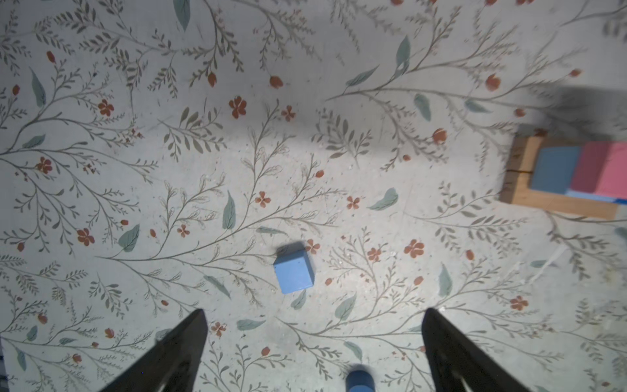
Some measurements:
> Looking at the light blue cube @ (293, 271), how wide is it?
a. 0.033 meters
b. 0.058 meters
a. 0.033 meters
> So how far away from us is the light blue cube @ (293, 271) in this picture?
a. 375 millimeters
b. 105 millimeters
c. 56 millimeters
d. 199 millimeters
d. 199 millimeters
